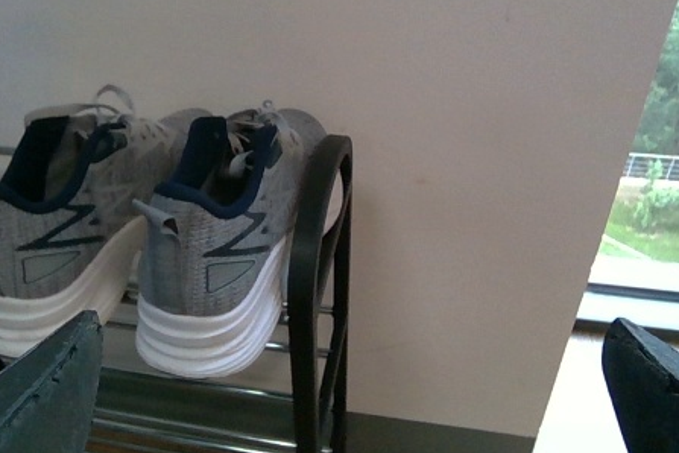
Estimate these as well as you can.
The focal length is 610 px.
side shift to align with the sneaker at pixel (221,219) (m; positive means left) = +0.05
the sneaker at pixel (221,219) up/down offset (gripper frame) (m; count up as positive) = -0.11
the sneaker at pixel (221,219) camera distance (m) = 0.33
